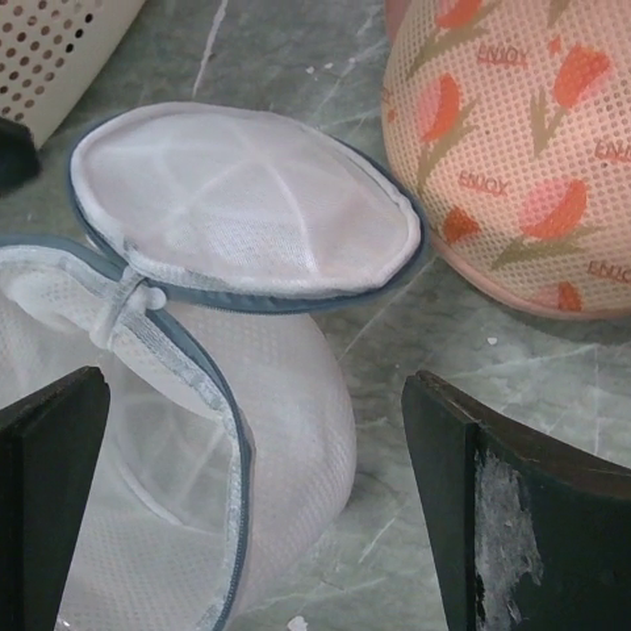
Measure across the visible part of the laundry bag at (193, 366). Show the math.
True span ≈ 15.7 cm
Endpoints: (66, 239), (338, 512)
Apparent span = √((338 − 66)² + (512 − 239)²) = 385 px
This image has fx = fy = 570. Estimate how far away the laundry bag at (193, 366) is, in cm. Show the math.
Distance = focal length × true span ÷ apparent span = 570 × 15.7 ÷ 385 = 23.2 cm
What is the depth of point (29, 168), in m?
0.135
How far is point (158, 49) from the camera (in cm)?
36.2
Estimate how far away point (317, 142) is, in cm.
27.4
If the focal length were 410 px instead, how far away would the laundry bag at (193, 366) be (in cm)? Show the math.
Distance = focal length × true span ÷ apparent span = 410 × 15.7 ÷ 385 = 16.7 cm
